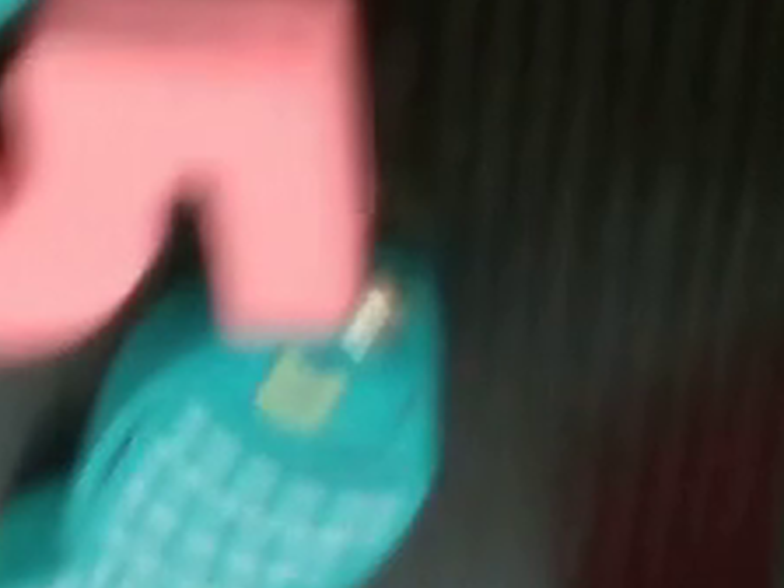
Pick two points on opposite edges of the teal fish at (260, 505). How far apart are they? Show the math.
Physical size ≈ 2.4 cm
Edge pixels: (99, 389), (368, 583)
Size in the image = √((368 − 99)² + (583 − 389)²) = 332 px
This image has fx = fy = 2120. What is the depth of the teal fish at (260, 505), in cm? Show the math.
Distance from the camera = focal length × physical size ÷ size in the image = 2120 × 2.4 ÷ 332 = 15.3 cm
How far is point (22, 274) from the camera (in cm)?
14.2
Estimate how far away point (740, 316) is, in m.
0.151
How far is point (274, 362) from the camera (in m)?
0.145
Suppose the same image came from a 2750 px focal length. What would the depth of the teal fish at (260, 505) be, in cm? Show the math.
Distance from the camera = focal length × physical size ÷ size in the image = 2750 × 2.4 ÷ 332 = 19.9 cm
